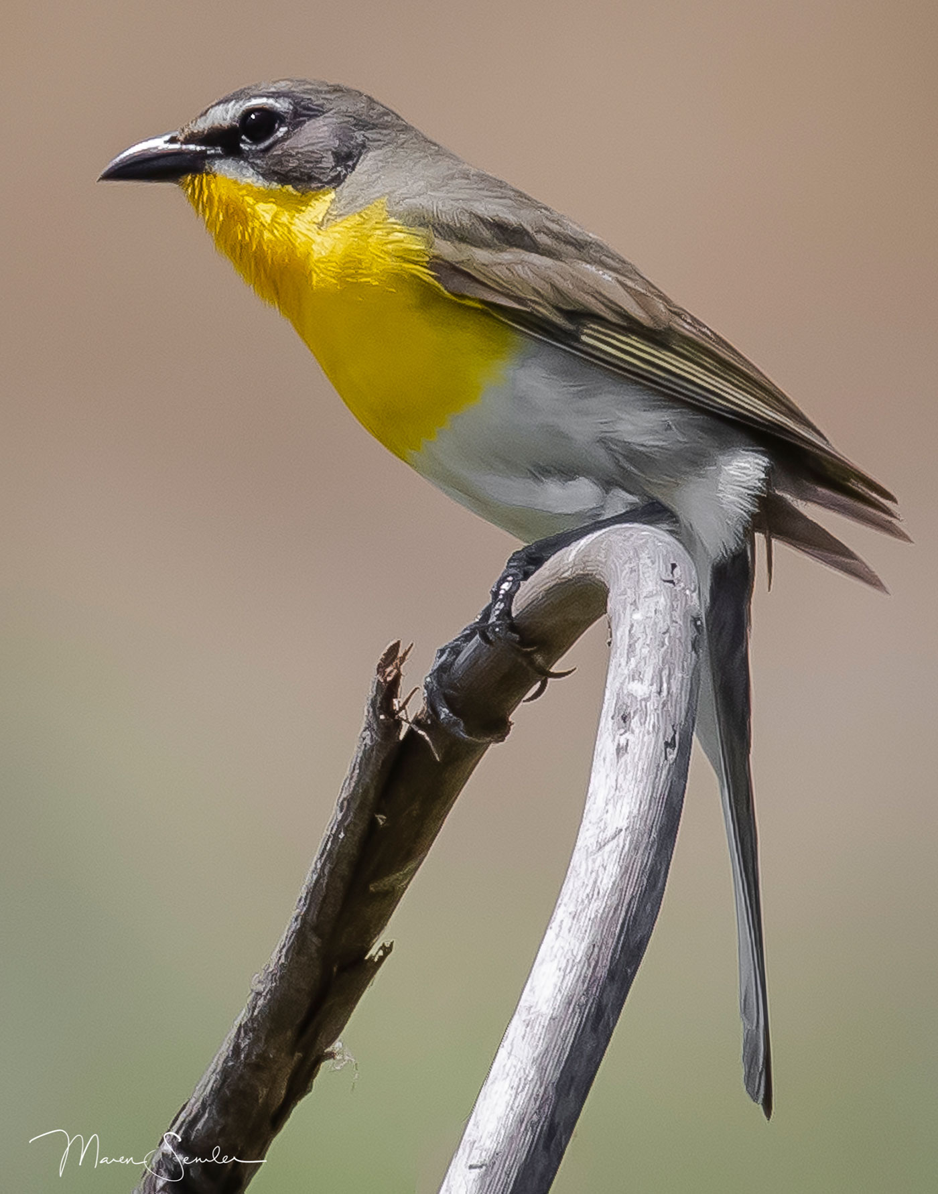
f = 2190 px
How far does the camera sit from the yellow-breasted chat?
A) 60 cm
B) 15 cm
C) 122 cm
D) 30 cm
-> D) 30 cm
